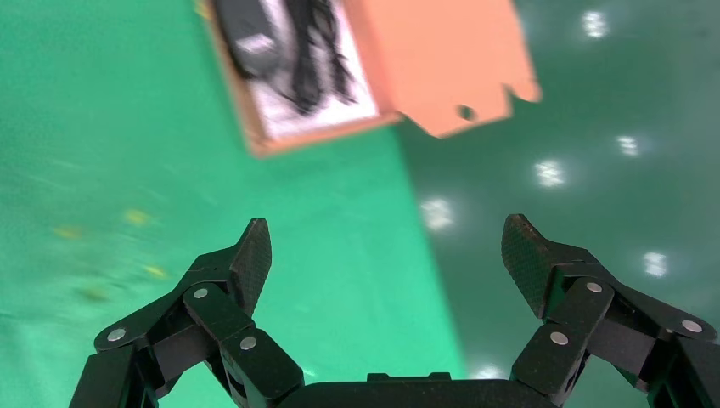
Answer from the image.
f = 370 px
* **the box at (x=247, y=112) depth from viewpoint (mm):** 418
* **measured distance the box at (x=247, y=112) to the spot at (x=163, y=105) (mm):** 85
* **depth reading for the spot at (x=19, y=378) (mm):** 311
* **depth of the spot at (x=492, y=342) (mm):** 536
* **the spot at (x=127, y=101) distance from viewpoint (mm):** 374
